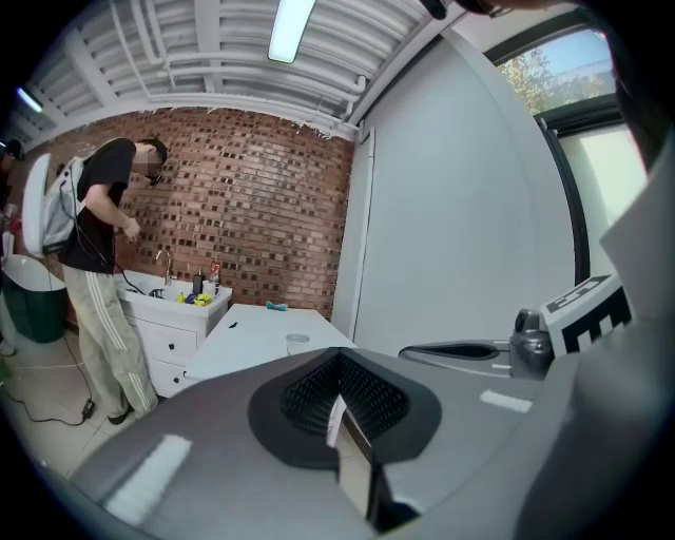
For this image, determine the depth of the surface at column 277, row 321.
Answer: Estimated at 0.8 m.
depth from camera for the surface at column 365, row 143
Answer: It's roughly 1.2 m from the lens.
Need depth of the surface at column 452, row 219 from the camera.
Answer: Somewhere near 0.5 m.
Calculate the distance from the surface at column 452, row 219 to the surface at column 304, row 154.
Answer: approx 1.4 m
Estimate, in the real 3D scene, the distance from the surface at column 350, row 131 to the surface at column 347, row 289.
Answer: Approximately 1.7 m.
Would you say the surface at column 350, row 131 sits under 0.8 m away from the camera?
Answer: no
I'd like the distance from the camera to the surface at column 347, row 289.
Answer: Close to 1.2 m.
